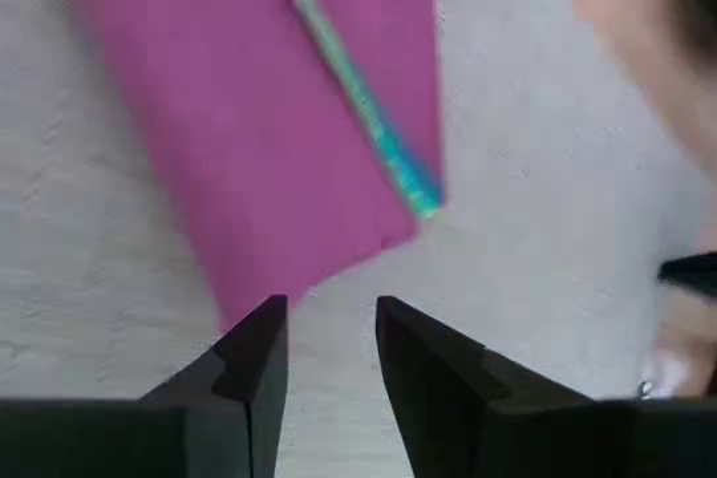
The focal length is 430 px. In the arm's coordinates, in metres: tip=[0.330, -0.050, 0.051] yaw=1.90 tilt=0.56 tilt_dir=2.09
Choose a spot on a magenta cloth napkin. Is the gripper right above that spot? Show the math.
Magenta cloth napkin: pixel (271, 170)
Spot straight below the gripper: (250, 267)
Offset right in the image ~ 0.008 m
Offset up in the image ~ 0.034 m
Image right, in the arm's axes = (cos(yaw), sin(yaw)) = (cos(1.90), sin(1.90)) = (-0.323, 0.946)
Image up, in the arm's axes = (-sin(yaw), cos(yaw)) = (-0.946, -0.323)
Move = offset right * image right + offset up * image up = 0.008 * (-0.323, 0.946) + 0.034 * (-0.946, -0.323) = (-0.035, -0.003) m
New position = tip + move = (0.330, -0.050) + (-0.035, -0.003) = (0.295, -0.053) m
Distance to move = sqrt((-0.035)**2 + (-0.003)**2) = 0.035 m
Lined up (within 0.02 m)? 0.035 >= 0.02, so no
